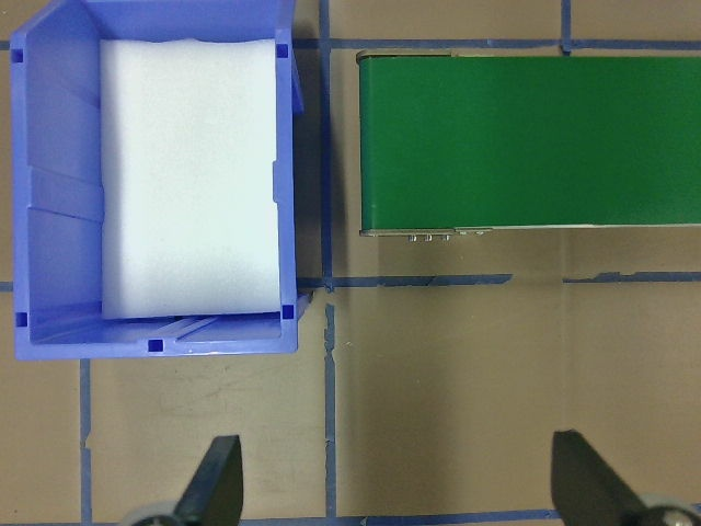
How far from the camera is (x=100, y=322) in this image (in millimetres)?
449

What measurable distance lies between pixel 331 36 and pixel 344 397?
358 millimetres

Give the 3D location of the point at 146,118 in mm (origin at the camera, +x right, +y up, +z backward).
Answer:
(-193, 134, -468)

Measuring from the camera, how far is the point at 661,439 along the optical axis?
1.661 feet

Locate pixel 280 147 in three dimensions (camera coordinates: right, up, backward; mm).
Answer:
(-53, 83, -362)

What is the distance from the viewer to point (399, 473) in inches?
19.73

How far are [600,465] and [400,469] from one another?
411mm

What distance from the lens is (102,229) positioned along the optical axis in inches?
18.10

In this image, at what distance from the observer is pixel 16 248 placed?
0.36 m

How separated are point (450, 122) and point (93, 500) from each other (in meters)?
0.49

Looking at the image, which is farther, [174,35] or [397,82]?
[174,35]

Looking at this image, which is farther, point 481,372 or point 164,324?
point 481,372

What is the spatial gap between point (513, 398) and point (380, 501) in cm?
16.6

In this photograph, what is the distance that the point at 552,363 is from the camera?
1.658ft

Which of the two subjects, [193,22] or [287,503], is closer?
[193,22]

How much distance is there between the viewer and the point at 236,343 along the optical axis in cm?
35.9

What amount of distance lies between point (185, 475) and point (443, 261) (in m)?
0.33

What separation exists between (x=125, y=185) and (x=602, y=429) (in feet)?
1.70

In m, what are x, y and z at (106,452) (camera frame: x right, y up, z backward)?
(-0.243, -0.185, -0.496)

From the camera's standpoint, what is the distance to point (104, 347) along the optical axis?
35.4 centimetres

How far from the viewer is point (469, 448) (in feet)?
1.65
